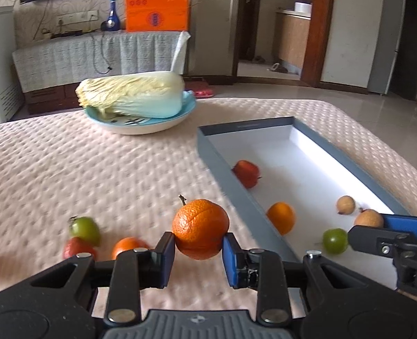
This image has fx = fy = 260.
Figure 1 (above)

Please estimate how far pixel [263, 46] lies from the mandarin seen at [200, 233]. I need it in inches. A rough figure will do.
Approx. 144 inches
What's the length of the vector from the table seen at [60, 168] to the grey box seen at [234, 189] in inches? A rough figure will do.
Approx. 10 inches
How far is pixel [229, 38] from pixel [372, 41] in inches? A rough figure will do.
Approx. 71 inches
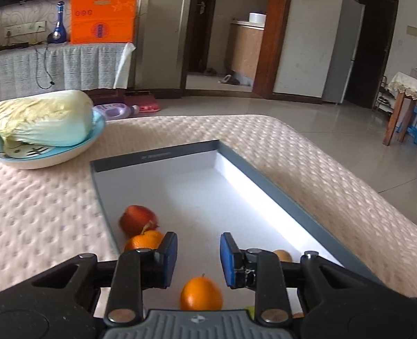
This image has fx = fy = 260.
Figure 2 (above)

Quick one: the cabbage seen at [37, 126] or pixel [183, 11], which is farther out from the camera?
Pixel [183, 11]
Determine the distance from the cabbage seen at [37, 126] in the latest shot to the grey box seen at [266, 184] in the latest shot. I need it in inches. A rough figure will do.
Approx. 12 inches
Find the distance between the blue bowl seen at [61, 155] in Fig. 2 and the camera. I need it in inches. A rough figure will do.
Approx. 12 inches
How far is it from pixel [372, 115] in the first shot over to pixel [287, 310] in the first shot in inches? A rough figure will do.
Approx. 108 inches
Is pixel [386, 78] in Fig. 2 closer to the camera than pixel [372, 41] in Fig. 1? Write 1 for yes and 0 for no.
0
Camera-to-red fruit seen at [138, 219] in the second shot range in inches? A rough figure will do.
Approx. 9 inches
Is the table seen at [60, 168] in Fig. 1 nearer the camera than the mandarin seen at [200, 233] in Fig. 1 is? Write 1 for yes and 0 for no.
0
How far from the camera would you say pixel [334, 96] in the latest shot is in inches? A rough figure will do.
Approx. 120 inches
